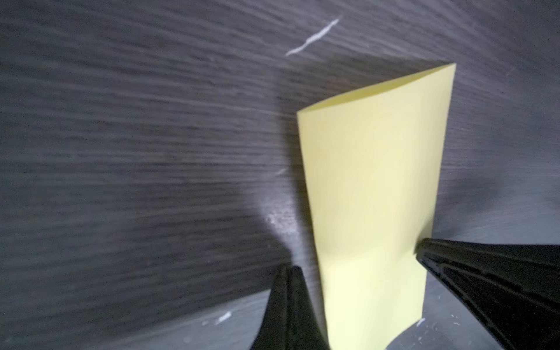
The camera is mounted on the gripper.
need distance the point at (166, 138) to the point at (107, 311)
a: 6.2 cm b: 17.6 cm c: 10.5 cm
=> a
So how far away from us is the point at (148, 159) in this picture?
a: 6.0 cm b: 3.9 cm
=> a
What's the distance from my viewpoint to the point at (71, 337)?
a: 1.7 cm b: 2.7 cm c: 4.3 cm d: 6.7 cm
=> d
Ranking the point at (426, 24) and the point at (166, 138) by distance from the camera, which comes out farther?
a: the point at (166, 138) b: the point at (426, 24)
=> b
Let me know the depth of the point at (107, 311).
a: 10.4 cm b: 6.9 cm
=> b
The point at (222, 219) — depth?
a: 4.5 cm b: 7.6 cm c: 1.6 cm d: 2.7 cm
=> b
